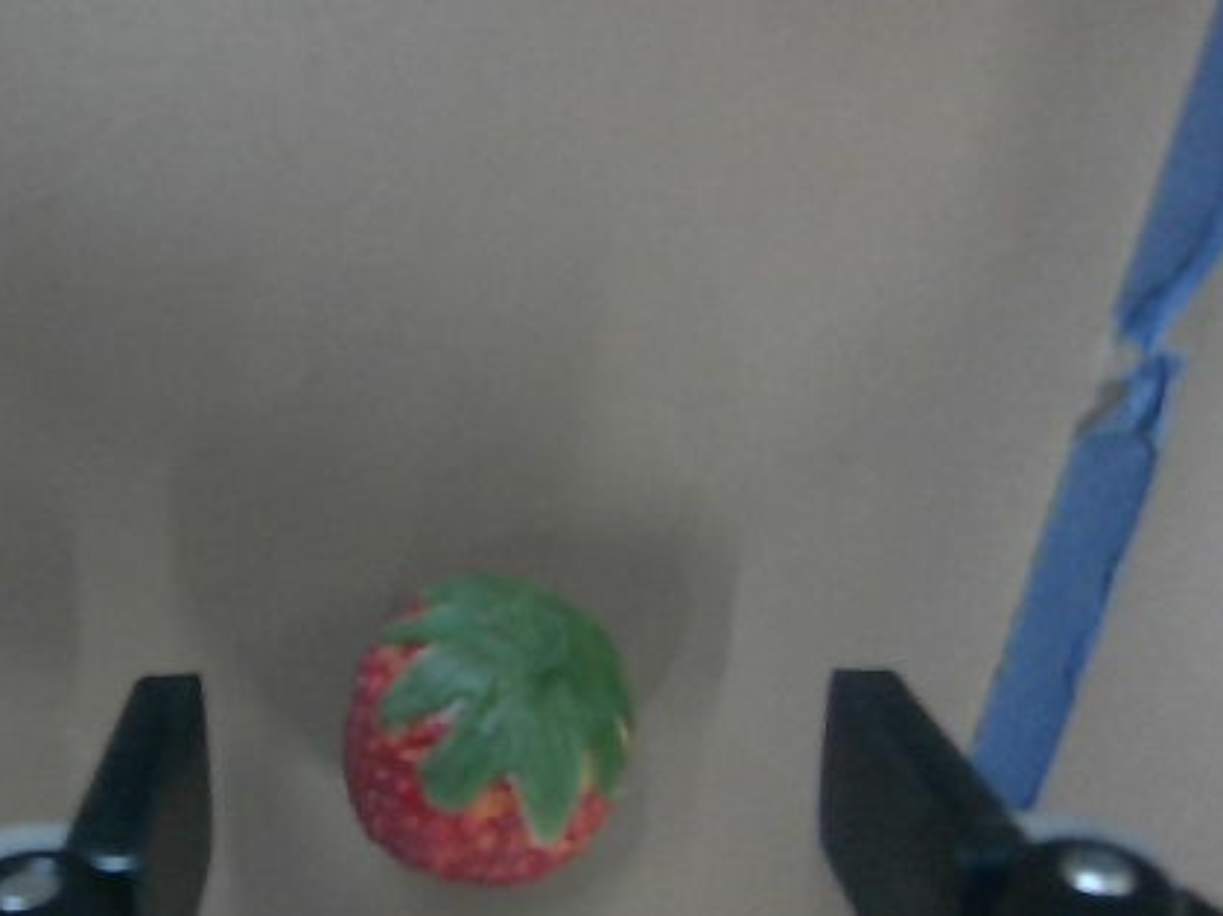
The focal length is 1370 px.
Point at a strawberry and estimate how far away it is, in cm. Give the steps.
Position in the image: (488, 713)
Edges: (453, 880), (522, 582)
Apparent size = √((522 - 453)² + (880 - 582)²) = 306 px
True size ≈ 3.2 cm
Distance = focal length × true size / apparent size = 1370 × 3.2 / 306 = 14.3 cm
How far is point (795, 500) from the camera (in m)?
0.153
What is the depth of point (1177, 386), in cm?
14.7
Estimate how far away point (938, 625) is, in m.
0.157
